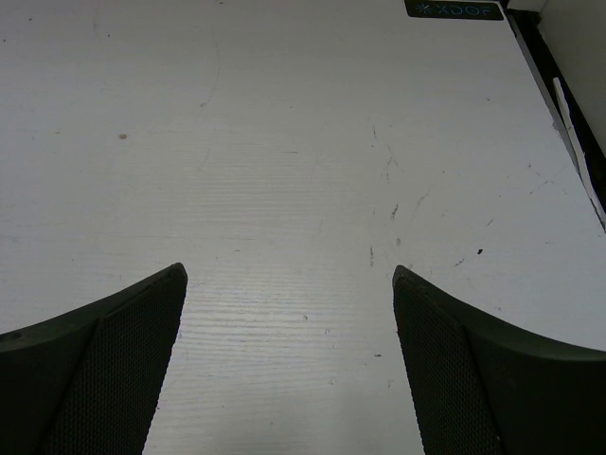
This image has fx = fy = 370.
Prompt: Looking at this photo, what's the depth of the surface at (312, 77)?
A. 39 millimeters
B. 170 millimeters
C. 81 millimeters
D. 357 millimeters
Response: D

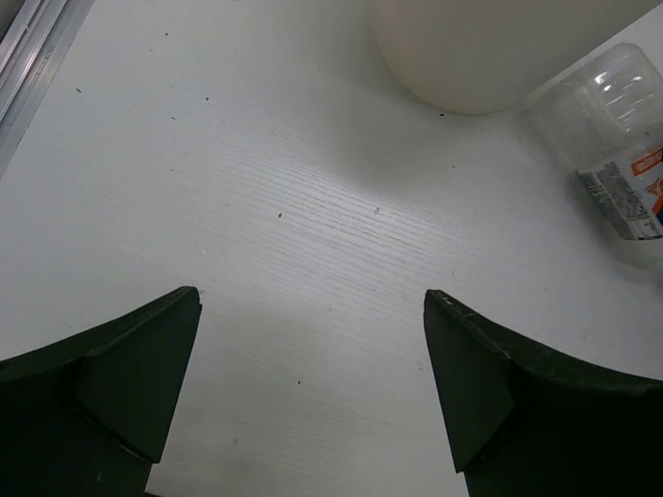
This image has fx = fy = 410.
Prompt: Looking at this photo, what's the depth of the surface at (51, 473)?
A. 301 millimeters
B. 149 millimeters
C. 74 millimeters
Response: C

